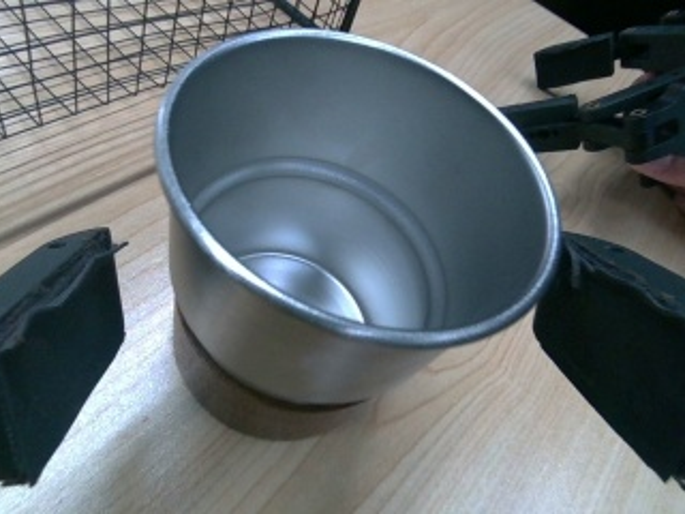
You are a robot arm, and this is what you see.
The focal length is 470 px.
> closer one? point 508,354 / point 486,279
(a) point 508,354
(b) point 486,279
b
> More than 0.23 metres between the camera and point 356,58?
(a) Yes
(b) No
b
> Let me check the distance from point 24,82 to point 486,279.
(a) 0.19 metres
(b) 0.42 metres
(c) 0.09 metres
a
> Does point 24,82 lie farther from the camera than point 114,333?
(a) No
(b) Yes
b
